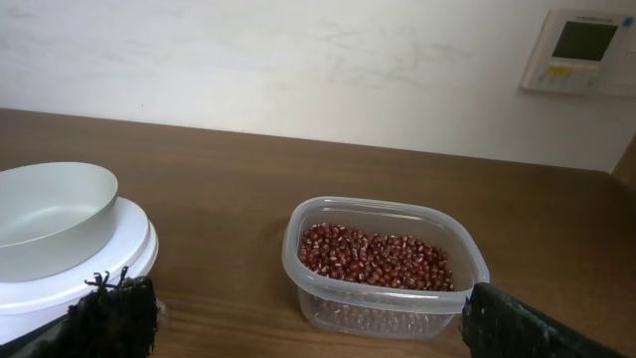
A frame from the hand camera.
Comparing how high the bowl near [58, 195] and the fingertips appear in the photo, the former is higher.
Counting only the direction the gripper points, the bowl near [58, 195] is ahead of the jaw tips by 0.199 meters.
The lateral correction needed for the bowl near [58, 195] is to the left.
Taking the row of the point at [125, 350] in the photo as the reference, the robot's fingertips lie above it.
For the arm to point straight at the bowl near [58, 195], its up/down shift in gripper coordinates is 0.071 meters down.
